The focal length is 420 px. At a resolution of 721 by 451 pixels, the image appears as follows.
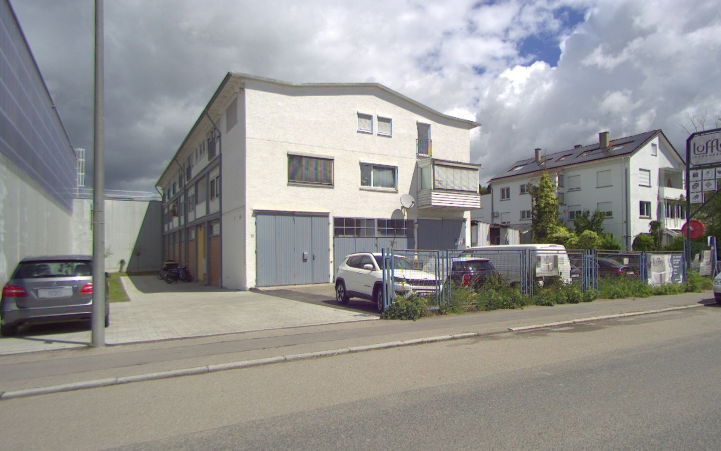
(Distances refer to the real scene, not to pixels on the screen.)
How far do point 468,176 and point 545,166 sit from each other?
17454 mm

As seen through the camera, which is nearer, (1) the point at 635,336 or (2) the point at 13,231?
(1) the point at 635,336

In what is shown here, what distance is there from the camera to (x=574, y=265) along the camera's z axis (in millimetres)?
13106

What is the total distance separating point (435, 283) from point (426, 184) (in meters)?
13.4

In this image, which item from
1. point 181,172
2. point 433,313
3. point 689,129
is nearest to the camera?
point 433,313

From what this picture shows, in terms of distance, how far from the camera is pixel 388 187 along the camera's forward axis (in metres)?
23.7

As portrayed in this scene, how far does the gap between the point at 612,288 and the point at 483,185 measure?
38.8 metres

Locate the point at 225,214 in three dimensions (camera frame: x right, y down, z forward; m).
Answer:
(-7.20, -0.55, 22.88)

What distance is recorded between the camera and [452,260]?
10.8 metres

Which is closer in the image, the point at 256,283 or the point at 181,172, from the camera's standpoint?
the point at 256,283

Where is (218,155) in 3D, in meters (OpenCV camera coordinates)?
(-7.97, -3.79, 24.24)

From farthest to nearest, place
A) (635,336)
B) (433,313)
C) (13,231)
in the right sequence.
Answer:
1. (13,231)
2. (433,313)
3. (635,336)

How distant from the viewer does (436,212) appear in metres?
25.5

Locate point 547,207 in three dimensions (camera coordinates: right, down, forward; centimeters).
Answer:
(1691, -154, 3796)

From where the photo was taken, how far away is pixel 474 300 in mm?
11011

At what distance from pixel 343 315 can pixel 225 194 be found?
50.9 ft

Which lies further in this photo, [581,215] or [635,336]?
[581,215]

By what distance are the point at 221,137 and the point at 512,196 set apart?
3406 centimetres

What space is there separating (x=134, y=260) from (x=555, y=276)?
4906 centimetres

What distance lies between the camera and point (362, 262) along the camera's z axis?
12.0 m

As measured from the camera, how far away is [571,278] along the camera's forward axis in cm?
1393

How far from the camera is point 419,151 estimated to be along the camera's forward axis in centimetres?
2499

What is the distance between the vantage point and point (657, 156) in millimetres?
39865
